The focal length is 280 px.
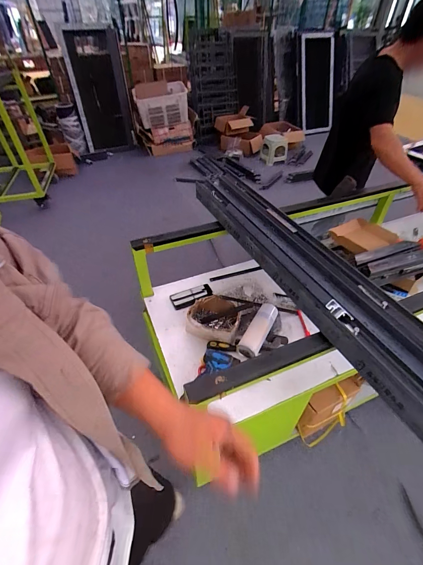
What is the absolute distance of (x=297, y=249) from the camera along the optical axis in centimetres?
87.3

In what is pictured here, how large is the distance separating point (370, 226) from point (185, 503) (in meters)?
1.419

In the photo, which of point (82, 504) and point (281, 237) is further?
point (281, 237)

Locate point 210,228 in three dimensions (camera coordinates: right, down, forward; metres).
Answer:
(-0.005, -0.200, 1.034)

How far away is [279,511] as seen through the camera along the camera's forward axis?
3.804 feet

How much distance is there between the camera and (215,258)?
2273mm

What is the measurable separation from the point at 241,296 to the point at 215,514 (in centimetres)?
89.6

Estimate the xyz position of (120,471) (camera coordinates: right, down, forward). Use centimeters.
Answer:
(-14.8, 30.7, 45.7)

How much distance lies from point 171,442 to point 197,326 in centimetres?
59.7

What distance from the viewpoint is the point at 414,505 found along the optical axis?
1.133 meters

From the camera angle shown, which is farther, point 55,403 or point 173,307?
point 173,307

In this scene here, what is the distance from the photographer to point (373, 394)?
4.276 feet

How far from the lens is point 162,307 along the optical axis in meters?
1.089

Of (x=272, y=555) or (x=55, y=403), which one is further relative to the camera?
(x=272, y=555)

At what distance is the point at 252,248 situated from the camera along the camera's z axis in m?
0.884

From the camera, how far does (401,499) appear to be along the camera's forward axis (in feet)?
3.813

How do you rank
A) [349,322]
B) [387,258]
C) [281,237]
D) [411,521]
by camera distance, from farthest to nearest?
[411,521], [387,258], [281,237], [349,322]

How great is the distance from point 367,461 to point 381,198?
46.89 inches

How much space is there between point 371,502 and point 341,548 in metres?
0.216

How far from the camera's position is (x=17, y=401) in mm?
244

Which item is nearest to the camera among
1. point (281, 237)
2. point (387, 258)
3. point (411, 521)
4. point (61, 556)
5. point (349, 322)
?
point (61, 556)

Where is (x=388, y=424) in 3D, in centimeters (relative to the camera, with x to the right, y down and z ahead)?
(80.8, 64.7, 128.1)

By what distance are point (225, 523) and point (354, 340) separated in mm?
1001
